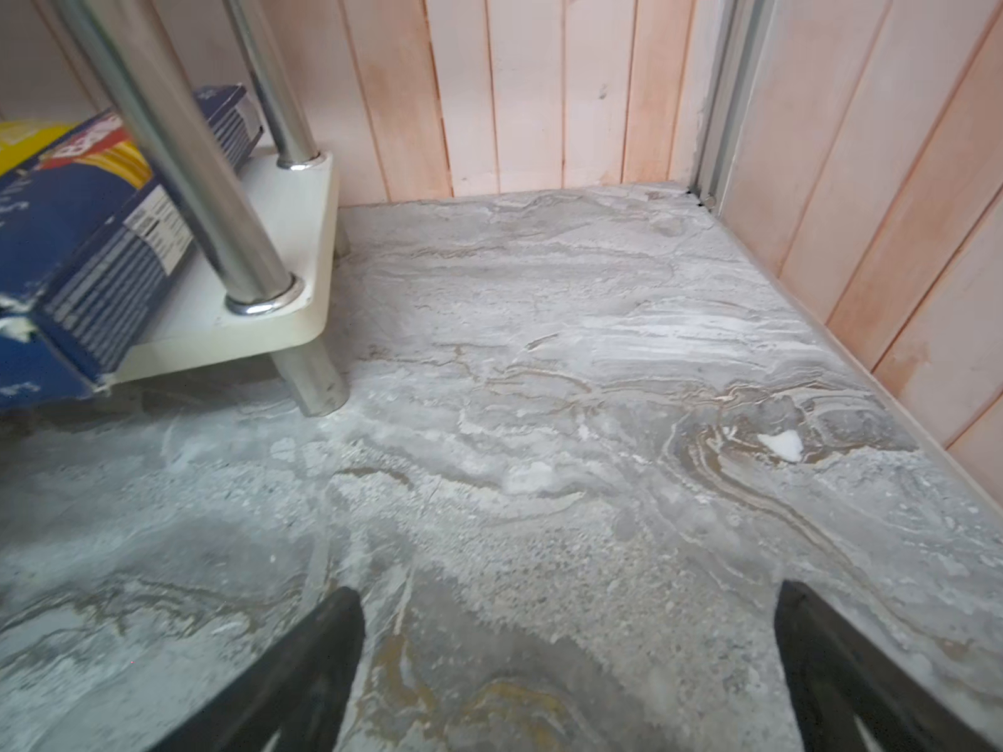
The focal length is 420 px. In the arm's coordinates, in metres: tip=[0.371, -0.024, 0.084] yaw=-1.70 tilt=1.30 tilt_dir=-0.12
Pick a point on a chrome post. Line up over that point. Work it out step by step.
Chrome post: pixel (285, 131)
Going straight down, the gripper lands at: (562, 695)
Gap right in the picture ≈ -0.178 m
Gap up in the picture ≈ 0.267 m
Picture right, in the arm's axes = (cos(yaw), sin(yaw)) = (cos(-1.70), sin(-1.70)) = (-0.129, -0.992)
Picture up, in the arm's axes = (-sin(yaw), cos(yaw)) = (0.992, -0.129)
Move = gap right × picture right + gap up × picture up = -0.178 × (-0.129, -0.992) + 0.267 × (0.992, -0.129) = (0.288, 0.142) m
Target = tip + move = (0.371, -0.024) + (0.288, 0.142) = (0.659, 0.118) m
Length of the move = √(0.288² + 0.142²) = 0.321 m
Lined up before moving (within 0.02 m)? 0.321 ≥ 0.02, so no
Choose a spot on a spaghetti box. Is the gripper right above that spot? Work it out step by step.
Spaghetti box: pixel (88, 228)
Going straight down, the gripper lands at: (562, 695)
Gap right in the picture ≈ -0.172 m
Gap up in the picture ≈ 0.112 m
Picture right, in the arm's axes = (cos(yaw), sin(yaw)) = (cos(-1.70), sin(-1.70)) = (-0.129, -0.992)
Picture up, in the arm's axes = (-sin(yaw), cos(yaw)) = (0.992, -0.129)
Move = gap right × picture right + gap up × picture up = -0.172 × (-0.129, -0.992) + 0.112 × (0.992, -0.129) = (0.133, 0.156) m
Target = tip + move = (0.371, -0.024) + (0.133, 0.156) = (0.504, 0.132) m
Length of the move = √(0.133² + 0.156²) = 0.205 m
Lined up (within 0.02 m)? 0.205 ≥ 0.02, so no
